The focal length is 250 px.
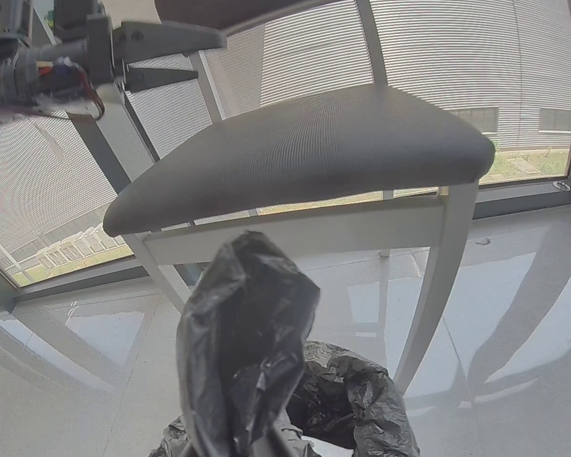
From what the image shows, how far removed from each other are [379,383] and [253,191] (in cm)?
21.4

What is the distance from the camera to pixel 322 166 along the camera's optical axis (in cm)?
15.7

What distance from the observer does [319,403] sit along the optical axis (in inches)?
9.05

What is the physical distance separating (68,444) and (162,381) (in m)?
0.349

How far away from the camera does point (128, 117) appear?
1.922 feet

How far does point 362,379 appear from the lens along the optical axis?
222 millimetres

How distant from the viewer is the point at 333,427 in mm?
209

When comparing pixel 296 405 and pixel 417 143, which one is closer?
pixel 417 143

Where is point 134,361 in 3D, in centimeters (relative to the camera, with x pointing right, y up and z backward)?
(-41.5, -36.6, -54.5)

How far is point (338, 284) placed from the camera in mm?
644

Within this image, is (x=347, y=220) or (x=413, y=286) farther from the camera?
(x=413, y=286)

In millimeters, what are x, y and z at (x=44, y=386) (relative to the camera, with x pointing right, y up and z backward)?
(-811, -518, -482)

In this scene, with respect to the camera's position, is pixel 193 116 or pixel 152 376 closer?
pixel 152 376

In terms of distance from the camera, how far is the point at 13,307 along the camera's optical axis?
0.928 metres

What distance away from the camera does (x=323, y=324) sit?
0.552 meters

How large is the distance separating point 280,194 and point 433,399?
479mm

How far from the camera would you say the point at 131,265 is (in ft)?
2.726

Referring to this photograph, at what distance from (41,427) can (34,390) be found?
0.184 m

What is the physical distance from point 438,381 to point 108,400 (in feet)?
2.576

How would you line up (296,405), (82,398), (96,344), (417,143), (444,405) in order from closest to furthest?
(417,143)
(296,405)
(444,405)
(82,398)
(96,344)

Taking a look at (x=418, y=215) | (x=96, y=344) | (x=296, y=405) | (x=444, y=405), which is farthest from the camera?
(x=96, y=344)

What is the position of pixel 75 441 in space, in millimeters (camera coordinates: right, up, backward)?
(-524, -540, -344)

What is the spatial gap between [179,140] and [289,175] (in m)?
0.626
